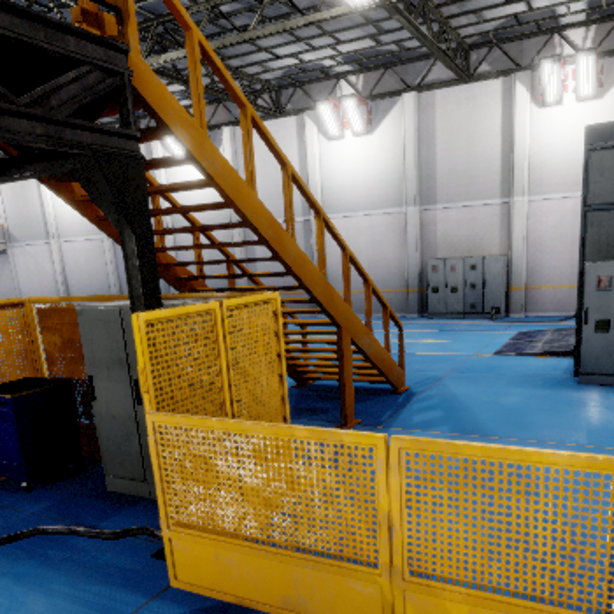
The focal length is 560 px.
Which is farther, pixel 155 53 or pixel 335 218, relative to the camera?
pixel 335 218

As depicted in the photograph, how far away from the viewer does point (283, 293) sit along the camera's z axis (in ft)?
82.4

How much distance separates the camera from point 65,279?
105 feet

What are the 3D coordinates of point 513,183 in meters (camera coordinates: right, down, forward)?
(7.14, -4.10, 19.78)

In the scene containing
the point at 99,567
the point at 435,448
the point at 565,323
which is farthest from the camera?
the point at 565,323

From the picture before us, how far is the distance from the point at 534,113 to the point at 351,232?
25.2ft

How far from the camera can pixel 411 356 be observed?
13.8m

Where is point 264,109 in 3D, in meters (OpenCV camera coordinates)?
(-1.55, -7.34, 23.27)

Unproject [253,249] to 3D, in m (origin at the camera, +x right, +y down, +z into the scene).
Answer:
(-2.27, -2.30, 25.66)

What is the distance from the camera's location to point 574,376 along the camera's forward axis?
10.6 m

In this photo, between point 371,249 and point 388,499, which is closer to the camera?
point 388,499

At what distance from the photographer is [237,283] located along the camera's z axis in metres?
26.0

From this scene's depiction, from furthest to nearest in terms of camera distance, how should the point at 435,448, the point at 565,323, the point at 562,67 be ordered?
1. the point at 562,67
2. the point at 565,323
3. the point at 435,448

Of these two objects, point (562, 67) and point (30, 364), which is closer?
point (30, 364)

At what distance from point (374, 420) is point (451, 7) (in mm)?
13709

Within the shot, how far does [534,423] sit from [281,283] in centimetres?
1792

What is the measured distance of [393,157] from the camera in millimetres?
22062

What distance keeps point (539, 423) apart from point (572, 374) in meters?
3.46

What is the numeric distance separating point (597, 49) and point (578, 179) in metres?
3.66

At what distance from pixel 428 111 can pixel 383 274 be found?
5.99 m

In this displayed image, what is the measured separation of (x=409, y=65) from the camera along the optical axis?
21527 millimetres

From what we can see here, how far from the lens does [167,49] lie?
1962 cm

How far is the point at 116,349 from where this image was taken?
243 inches
